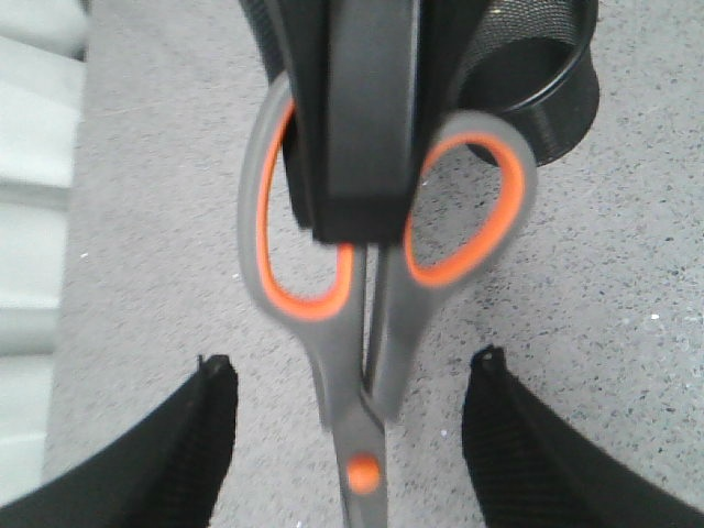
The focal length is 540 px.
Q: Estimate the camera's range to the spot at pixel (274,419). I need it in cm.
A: 37.0 cm.
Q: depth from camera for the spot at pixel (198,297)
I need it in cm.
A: 41.8 cm.
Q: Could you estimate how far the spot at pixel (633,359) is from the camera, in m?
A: 0.282 m.
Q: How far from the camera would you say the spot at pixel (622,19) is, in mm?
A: 313 mm.
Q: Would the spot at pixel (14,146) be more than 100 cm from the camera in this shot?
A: No.
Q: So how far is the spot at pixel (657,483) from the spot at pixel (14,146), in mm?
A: 515 mm.
